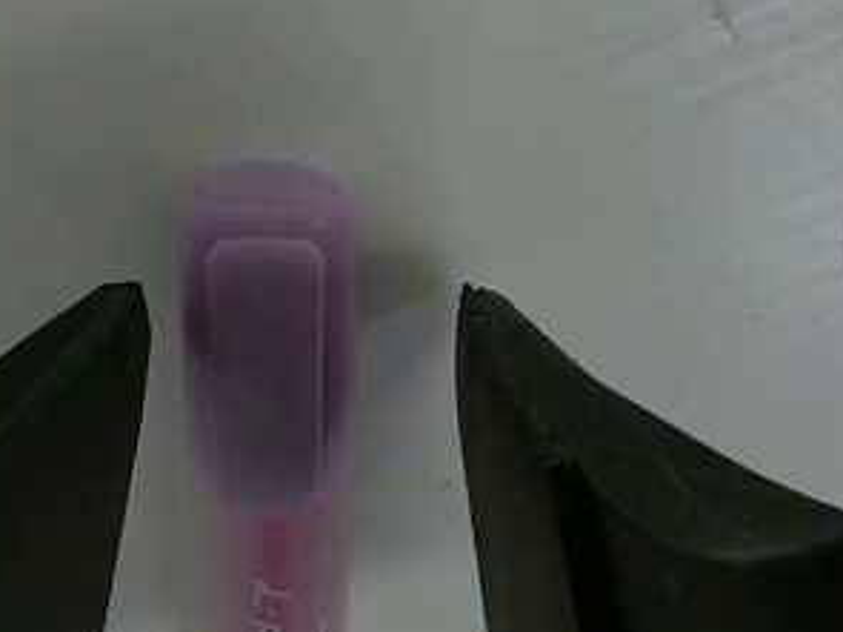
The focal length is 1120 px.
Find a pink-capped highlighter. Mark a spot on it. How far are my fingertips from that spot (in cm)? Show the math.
Where the fingertips would meet: at (291, 312), depth ≈ 14.9 cm
Pink-capped highlighter: at (270, 227), depth ≈ 14.3 cm
Forward = object depth - fingertip depth = 14.3 - 14.9 = -0.6 cm
Right of the fingertips ≈ -0.2 cm
Down from the fingertips ≈ -1.2 cm
Total distance = √(forward² + right² + down²) = √((-0.6)² + (-0.2)² + (-1.2)²) = 1.4 cm
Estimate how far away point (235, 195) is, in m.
0.144
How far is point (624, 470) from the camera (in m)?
0.084
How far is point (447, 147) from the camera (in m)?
0.151
